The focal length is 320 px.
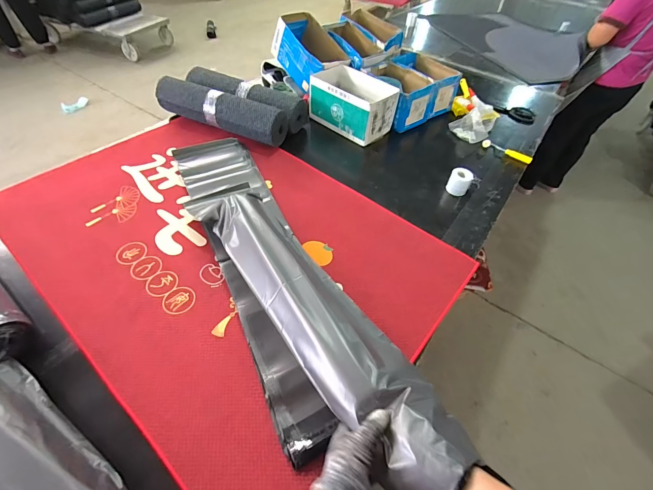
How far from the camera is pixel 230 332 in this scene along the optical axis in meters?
0.692

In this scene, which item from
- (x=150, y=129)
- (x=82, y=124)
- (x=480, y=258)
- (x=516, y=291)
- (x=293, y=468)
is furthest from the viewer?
(x=82, y=124)

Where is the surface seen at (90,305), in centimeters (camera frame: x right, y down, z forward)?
(-51.7, 13.3, 69.8)

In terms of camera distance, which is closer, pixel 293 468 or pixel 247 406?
pixel 293 468

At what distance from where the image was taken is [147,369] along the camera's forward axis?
636mm

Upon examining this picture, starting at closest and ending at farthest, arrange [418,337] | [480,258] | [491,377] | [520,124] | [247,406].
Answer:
1. [247,406]
2. [418,337]
3. [520,124]
4. [491,377]
5. [480,258]

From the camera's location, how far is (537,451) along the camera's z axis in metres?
1.273

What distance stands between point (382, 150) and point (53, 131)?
2.275 m

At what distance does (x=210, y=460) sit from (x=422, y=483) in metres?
0.361

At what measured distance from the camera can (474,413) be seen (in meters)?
1.364

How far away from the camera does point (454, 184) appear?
99.8 centimetres

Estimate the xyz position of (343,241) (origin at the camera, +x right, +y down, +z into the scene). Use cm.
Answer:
(4.7, -0.9, 86.0)

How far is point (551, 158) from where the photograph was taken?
201.4cm

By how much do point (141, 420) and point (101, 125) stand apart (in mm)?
2388

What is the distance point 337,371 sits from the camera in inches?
19.71

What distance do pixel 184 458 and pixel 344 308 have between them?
375 millimetres

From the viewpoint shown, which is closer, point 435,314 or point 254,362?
point 254,362

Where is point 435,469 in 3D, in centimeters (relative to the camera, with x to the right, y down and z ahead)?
(13.4, 27.4, 39.1)

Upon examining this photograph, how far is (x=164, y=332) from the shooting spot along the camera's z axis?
68.8 cm

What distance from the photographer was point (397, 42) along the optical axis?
1.246m

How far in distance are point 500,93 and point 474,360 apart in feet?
4.154

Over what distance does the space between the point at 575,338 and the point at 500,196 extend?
1.248m
